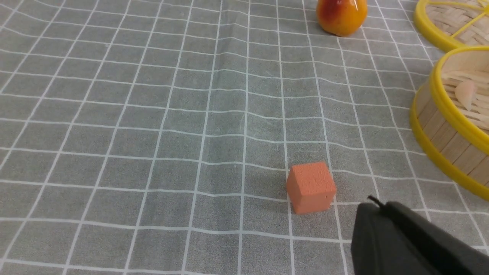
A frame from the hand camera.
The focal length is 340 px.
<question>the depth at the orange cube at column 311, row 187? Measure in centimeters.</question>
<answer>about 32.2 cm</answer>
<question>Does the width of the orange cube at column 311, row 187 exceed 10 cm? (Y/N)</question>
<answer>N</answer>
